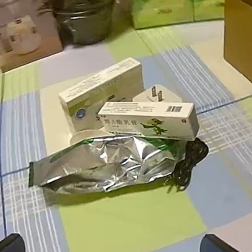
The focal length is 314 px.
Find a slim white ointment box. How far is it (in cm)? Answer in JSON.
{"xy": [148, 120], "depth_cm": 36.3}
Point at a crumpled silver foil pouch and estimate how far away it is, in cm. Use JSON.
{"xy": [106, 163], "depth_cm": 35.4}
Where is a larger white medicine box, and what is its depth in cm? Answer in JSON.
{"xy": [100, 93], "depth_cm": 39.8}
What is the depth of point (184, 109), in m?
0.341
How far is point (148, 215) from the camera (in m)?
0.336
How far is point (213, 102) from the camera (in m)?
0.436
